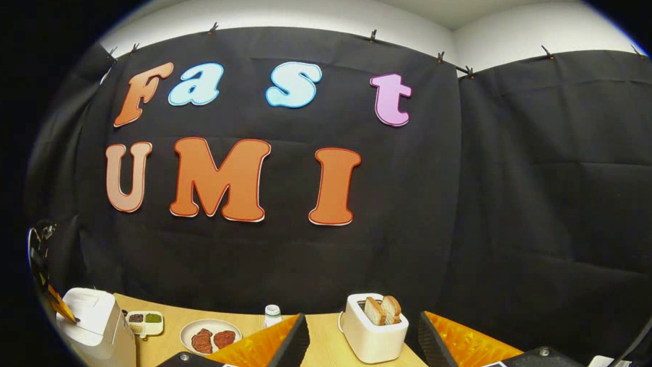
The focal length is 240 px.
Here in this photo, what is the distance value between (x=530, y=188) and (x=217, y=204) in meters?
1.072

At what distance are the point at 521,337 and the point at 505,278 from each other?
10.46 inches

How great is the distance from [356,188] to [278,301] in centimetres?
56.7

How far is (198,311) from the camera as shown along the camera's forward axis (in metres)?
0.636

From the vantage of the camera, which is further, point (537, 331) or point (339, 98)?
point (339, 98)

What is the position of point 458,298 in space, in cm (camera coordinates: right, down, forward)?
(52.4, 51.5, 71.0)

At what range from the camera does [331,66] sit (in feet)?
2.704

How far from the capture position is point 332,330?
0.596 metres

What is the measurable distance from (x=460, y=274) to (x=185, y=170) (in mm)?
1136

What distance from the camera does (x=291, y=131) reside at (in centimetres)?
78.5

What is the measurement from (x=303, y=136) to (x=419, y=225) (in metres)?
0.594

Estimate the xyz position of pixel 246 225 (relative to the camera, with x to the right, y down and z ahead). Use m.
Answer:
(-0.276, 0.154, 0.748)

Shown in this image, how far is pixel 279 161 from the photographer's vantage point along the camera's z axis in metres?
0.773

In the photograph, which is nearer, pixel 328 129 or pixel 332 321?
pixel 332 321

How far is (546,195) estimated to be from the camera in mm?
493

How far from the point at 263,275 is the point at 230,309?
0.756 feet

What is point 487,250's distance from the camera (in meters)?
0.663

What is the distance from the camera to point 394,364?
398 millimetres

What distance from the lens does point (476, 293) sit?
63.9cm

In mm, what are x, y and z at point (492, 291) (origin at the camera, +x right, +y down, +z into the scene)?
(588, 424, 578)

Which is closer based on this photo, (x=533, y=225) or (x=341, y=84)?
(x=533, y=225)
